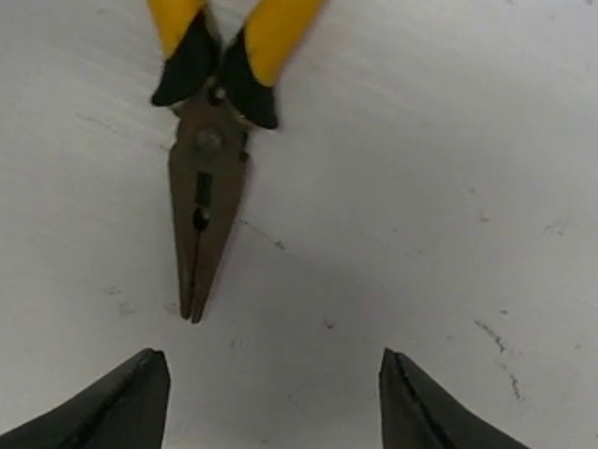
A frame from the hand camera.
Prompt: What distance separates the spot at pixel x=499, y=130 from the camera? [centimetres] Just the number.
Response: 19.6

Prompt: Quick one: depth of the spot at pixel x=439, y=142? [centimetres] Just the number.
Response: 19.8

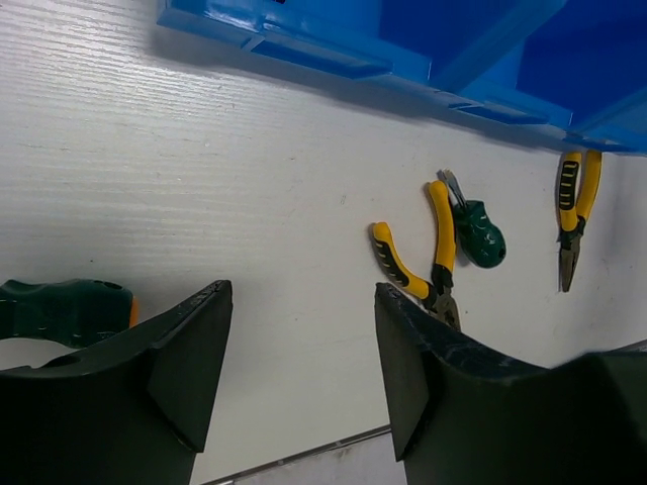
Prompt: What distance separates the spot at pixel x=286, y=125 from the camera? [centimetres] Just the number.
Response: 24.4

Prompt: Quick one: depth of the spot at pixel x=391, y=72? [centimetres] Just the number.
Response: 21.0

